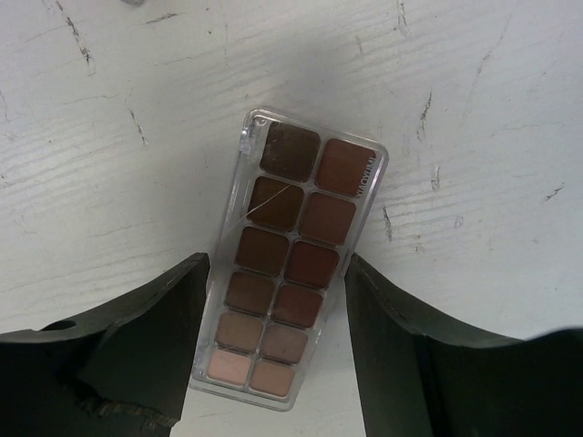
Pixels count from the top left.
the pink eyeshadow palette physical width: 2.2 inches
